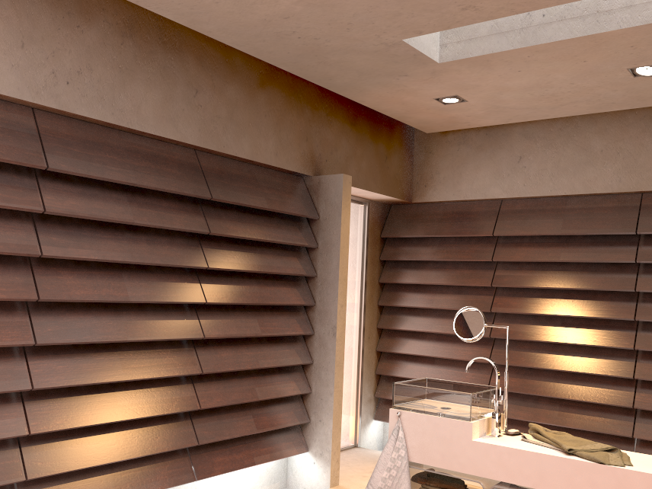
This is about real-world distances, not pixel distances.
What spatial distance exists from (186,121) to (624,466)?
2.63 metres

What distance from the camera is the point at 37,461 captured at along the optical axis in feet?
9.40

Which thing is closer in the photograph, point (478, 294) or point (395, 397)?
point (395, 397)

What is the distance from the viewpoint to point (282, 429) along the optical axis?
4274mm

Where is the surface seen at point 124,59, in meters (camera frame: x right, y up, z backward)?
(-0.99, 0.91, -3.30)

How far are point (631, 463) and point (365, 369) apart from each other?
2926 millimetres

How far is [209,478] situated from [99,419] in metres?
1.04

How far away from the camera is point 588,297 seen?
15.5ft

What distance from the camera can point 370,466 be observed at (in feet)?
15.9

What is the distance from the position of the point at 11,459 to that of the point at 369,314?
3.25 metres

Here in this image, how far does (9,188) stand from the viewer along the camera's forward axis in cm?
278

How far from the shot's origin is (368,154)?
5083 mm

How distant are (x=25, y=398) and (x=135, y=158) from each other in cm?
125

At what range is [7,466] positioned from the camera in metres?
2.75

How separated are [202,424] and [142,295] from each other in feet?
2.80

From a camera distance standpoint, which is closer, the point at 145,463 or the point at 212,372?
the point at 145,463

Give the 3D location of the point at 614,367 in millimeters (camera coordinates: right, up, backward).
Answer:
(1914, -818, -4555)

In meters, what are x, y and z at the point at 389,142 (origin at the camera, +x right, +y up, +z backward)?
(0.50, 0.80, -5.33)

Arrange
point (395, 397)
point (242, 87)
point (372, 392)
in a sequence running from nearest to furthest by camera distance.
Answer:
point (395, 397) → point (242, 87) → point (372, 392)

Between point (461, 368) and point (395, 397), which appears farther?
point (461, 368)

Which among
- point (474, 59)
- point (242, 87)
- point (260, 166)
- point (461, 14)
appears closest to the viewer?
point (461, 14)

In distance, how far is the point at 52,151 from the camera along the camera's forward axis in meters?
2.94

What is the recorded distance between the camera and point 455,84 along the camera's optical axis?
13.4 ft
